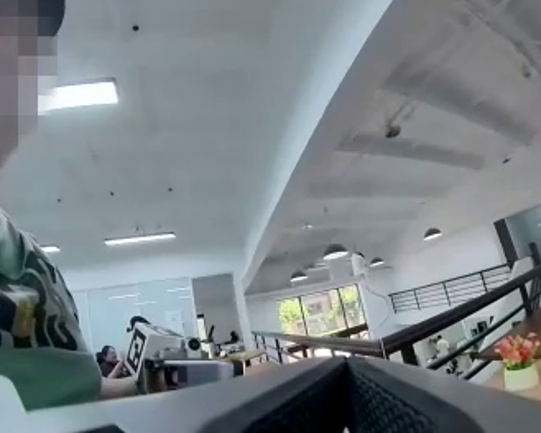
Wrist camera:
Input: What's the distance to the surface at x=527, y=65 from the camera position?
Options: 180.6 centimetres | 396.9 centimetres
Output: 180.6 centimetres
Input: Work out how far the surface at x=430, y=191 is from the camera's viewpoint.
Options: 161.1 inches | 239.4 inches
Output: 239.4 inches
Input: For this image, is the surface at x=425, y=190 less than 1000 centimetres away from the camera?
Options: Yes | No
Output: Yes
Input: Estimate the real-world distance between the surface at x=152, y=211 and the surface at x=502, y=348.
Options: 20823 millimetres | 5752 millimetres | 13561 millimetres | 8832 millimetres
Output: 5752 millimetres
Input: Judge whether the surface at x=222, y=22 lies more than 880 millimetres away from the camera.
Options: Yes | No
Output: Yes
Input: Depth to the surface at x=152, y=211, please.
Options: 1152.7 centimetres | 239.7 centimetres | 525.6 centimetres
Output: 525.6 centimetres
